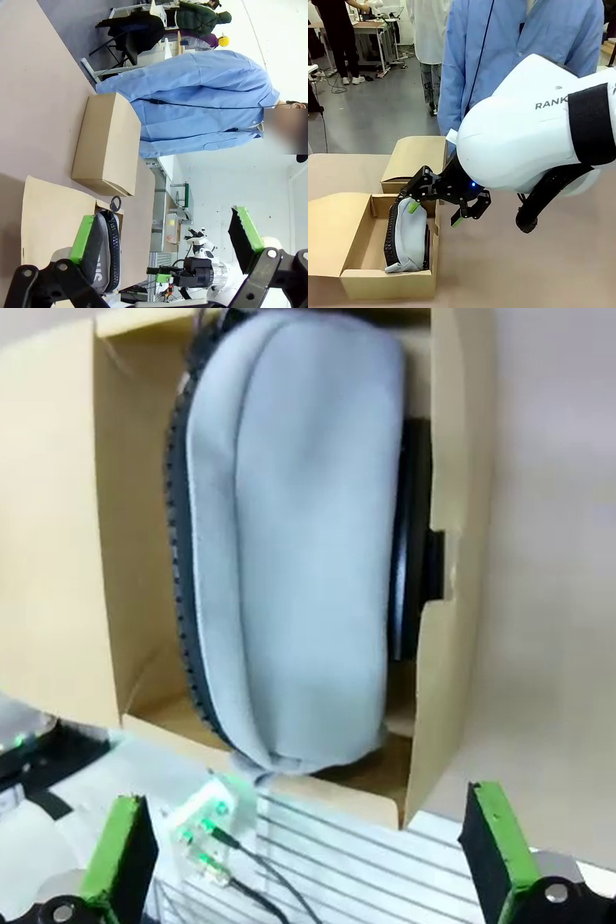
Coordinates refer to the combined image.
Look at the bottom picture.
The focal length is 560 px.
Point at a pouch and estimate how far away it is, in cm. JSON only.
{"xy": [290, 543], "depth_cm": 22.7}
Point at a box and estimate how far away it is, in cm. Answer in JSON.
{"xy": [451, 592], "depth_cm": 20.6}
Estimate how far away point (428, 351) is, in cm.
24.2
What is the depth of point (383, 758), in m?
0.295
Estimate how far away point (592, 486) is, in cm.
22.2
